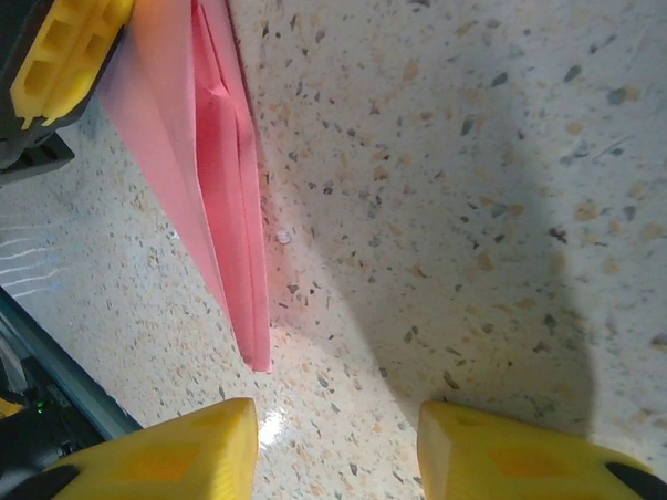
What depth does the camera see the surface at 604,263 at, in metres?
Looks like 0.062 metres.

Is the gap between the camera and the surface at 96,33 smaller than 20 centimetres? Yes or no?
Yes.

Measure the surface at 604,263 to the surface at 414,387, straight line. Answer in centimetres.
roughly 4.6 centimetres

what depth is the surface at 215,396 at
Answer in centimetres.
Somewhere near 15.9 centimetres.

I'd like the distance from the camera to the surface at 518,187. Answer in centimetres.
Its depth is about 6.8 centimetres.

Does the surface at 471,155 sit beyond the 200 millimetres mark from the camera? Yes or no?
No.

